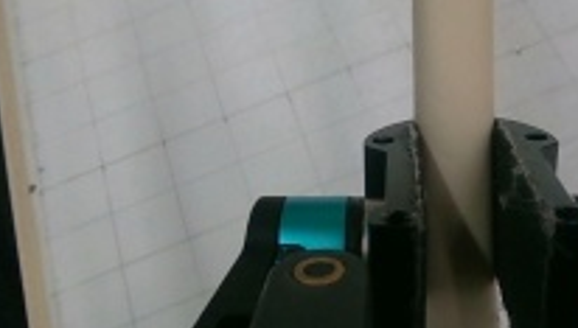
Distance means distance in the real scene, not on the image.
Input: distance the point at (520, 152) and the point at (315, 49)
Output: 152 millimeters
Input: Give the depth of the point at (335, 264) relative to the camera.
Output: 70 millimeters
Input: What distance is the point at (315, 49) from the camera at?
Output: 231 millimeters
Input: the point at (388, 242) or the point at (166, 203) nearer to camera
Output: The point at (388, 242)
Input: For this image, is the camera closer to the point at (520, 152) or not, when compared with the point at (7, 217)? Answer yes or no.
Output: Yes
